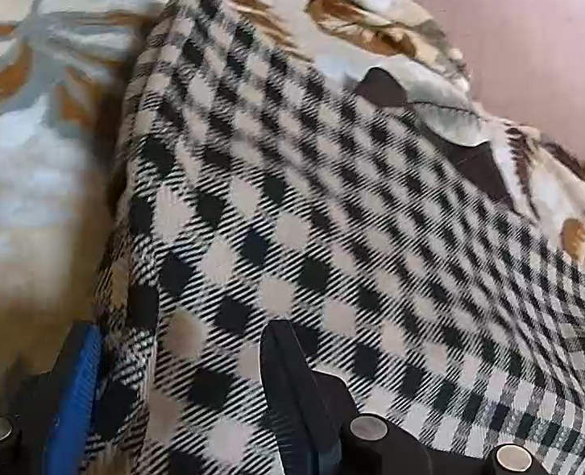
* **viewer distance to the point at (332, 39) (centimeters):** 40.8
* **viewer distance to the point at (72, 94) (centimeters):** 20.4
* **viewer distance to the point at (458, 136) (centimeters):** 47.0
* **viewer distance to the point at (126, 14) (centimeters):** 25.6
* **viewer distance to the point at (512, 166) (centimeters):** 52.7
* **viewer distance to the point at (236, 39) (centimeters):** 25.9
